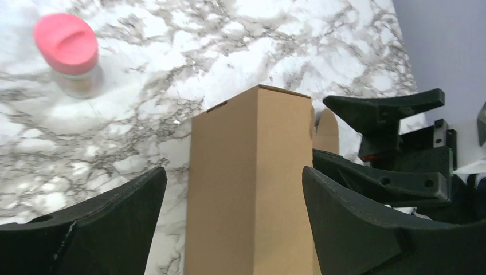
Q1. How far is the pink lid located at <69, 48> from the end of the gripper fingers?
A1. 167 millimeters

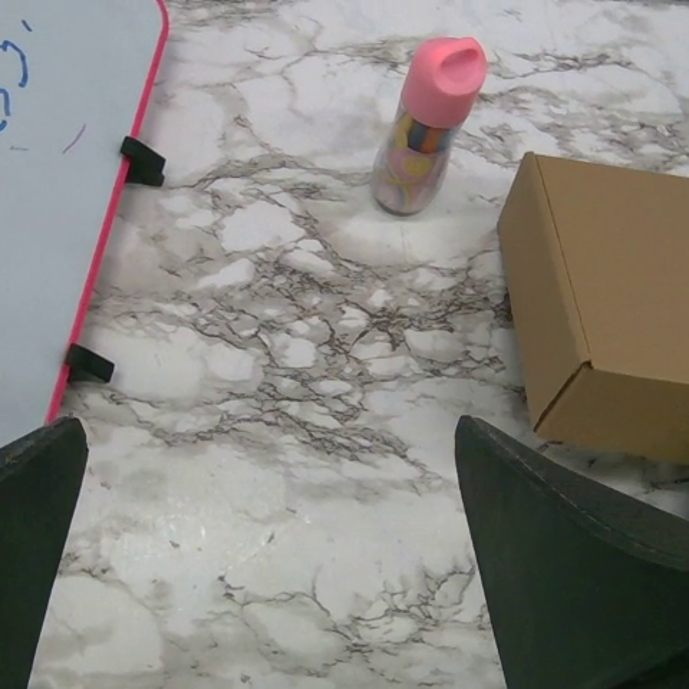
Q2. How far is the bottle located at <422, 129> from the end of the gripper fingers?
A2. 276 millimeters

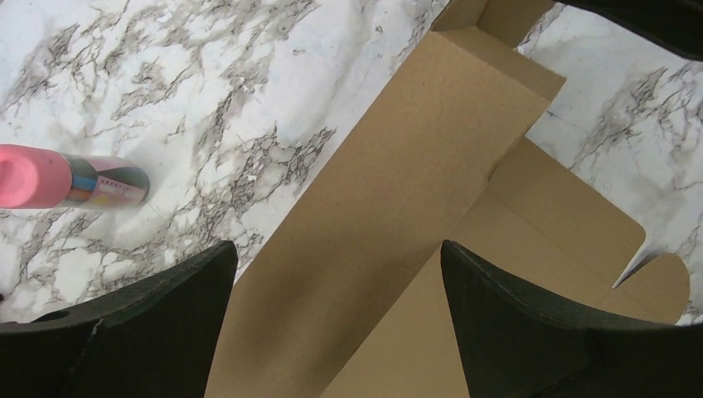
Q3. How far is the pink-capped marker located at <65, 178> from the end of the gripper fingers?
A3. 224 millimeters

